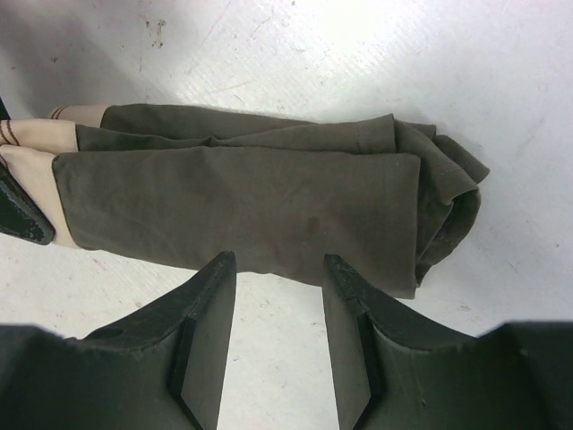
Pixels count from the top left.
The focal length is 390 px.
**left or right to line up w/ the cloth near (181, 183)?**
Left.

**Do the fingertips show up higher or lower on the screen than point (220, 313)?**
Higher.

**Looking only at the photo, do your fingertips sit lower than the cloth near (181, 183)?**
Yes.

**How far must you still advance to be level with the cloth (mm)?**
~65 mm.

